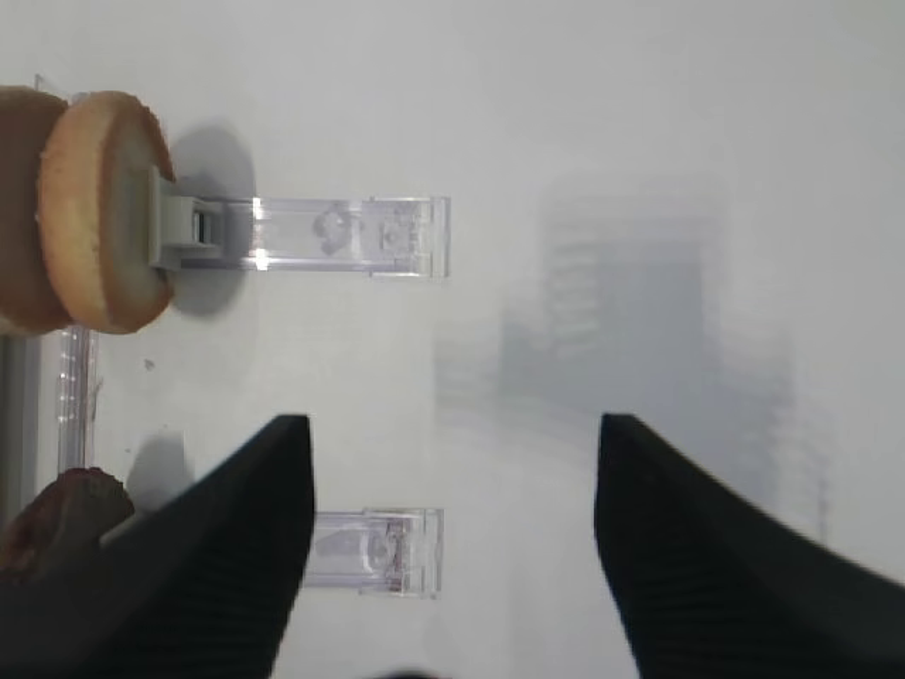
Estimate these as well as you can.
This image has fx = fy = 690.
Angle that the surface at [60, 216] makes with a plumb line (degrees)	71°
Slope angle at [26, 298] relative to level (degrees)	72°
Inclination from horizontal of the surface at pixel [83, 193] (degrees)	6°
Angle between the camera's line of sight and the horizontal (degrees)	88°
